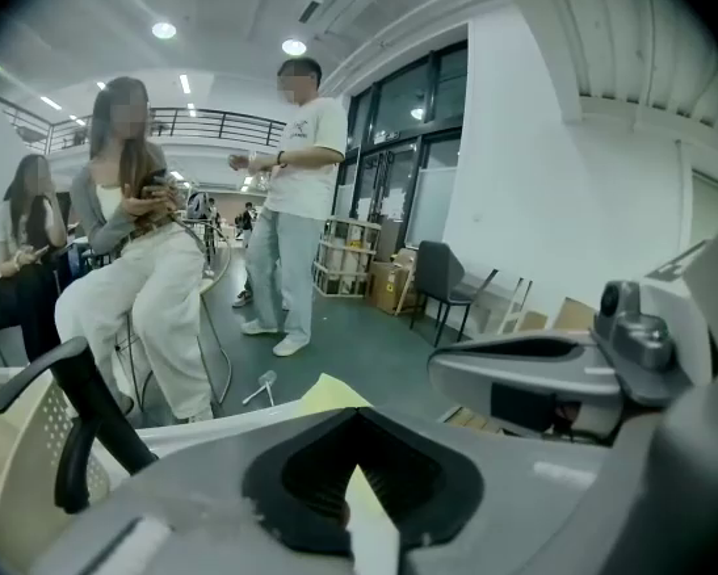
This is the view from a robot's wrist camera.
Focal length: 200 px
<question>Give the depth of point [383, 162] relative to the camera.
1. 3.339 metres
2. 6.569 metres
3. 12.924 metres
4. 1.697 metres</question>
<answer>1. 3.339 metres</answer>
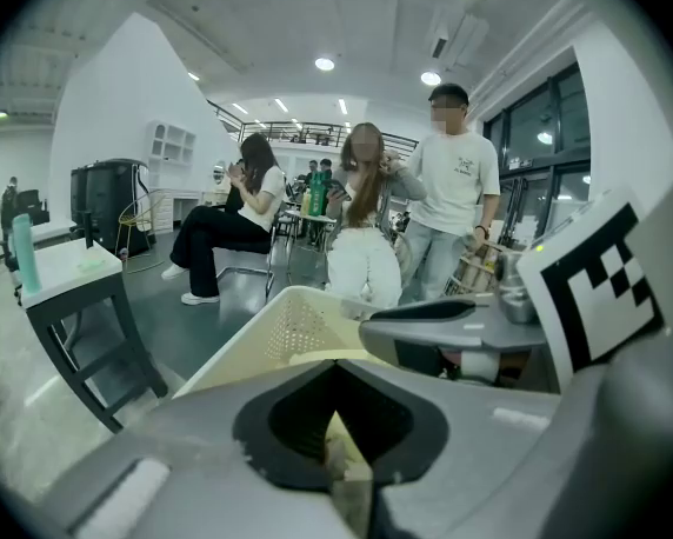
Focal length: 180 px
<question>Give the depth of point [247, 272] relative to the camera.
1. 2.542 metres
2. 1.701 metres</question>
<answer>2. 1.701 metres</answer>
